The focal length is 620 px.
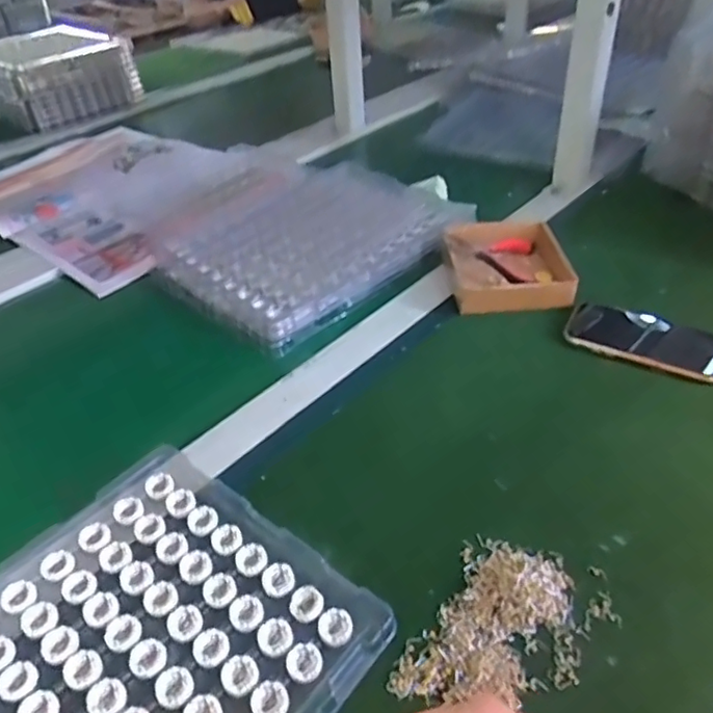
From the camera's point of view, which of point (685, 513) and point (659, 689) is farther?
point (685, 513)

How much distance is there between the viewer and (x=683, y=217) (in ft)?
3.118

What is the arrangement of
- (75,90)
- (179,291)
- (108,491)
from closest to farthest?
1. (108,491)
2. (179,291)
3. (75,90)

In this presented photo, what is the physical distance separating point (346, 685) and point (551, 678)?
0.133 m

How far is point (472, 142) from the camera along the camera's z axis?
1.094 metres

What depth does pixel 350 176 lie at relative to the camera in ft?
3.097

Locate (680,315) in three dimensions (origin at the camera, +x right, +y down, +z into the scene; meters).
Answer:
(0.522, -0.066, 1.007)

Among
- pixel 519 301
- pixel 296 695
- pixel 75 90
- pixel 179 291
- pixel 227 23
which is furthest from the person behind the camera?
pixel 227 23

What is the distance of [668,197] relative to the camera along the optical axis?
958 mm

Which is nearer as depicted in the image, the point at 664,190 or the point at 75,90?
the point at 664,190

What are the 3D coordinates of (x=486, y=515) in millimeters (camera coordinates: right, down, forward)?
(112, 136, 536)

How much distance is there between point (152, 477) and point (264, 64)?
1462mm

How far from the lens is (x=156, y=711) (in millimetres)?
394

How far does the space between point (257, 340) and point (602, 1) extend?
624mm

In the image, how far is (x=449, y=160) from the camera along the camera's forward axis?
1092 mm

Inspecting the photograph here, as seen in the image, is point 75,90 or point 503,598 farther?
point 75,90

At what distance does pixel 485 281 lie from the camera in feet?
2.492

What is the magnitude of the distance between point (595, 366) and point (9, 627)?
22.09 inches

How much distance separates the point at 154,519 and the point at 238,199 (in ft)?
1.724

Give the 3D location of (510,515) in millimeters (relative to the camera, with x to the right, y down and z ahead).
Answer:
(130, 134, 526)

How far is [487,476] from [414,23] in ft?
5.167

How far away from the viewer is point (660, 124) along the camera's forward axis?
3.094 ft

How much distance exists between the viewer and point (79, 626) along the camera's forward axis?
43.8 cm
